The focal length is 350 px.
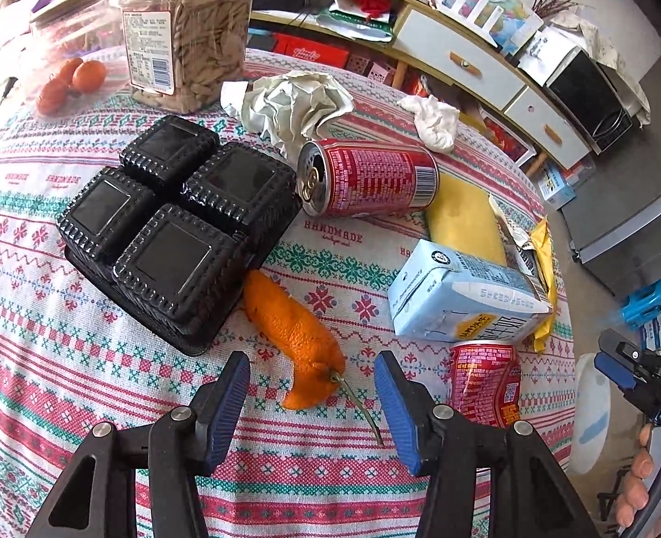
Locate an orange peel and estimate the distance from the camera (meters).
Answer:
(295, 338), 0.127 meters

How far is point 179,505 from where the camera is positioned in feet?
0.113

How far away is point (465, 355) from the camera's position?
0.488 ft

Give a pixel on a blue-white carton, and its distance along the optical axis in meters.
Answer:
[461,297], 0.136 meters

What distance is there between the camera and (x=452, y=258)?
0.145 m

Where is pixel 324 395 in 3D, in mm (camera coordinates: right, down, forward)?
(-2, 63, 133)

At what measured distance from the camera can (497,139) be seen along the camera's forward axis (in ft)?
3.209

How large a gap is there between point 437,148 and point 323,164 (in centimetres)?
16.3

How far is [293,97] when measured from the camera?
6.08 inches

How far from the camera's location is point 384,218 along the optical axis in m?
0.209

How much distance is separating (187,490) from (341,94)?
0.656 ft

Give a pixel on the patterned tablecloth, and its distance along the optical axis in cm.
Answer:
(91, 389), 9.7 cm

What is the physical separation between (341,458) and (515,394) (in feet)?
0.407

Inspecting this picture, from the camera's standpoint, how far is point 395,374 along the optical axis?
0.087 m

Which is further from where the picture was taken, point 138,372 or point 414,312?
point 414,312

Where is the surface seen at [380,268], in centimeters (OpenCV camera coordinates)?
(3.4, -0.1, 19.0)

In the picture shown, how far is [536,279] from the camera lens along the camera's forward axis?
0.176 metres

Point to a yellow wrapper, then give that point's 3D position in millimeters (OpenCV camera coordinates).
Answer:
[466, 218], at (104, -39, 199)

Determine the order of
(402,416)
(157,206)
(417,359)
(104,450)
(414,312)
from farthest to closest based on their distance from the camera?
(417,359)
(414,312)
(157,206)
(402,416)
(104,450)

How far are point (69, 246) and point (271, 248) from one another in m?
0.116

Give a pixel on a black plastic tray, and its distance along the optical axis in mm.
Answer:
(170,232), 113 mm

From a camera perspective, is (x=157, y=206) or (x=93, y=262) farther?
(x=157, y=206)
